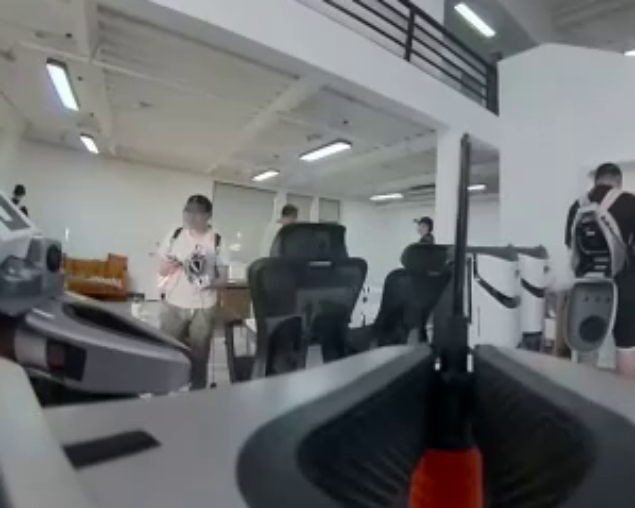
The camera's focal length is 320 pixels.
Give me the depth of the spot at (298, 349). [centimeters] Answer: Approximately 145.1 cm.
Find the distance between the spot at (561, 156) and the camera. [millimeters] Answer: 2448 mm or so.
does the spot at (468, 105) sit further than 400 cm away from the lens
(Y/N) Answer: N
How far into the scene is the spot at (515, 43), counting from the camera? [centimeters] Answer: I'd say 381.2 cm.
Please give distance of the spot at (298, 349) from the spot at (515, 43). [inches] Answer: Roughly 216.8 in.
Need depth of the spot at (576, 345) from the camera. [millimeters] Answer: 1438 mm or so.
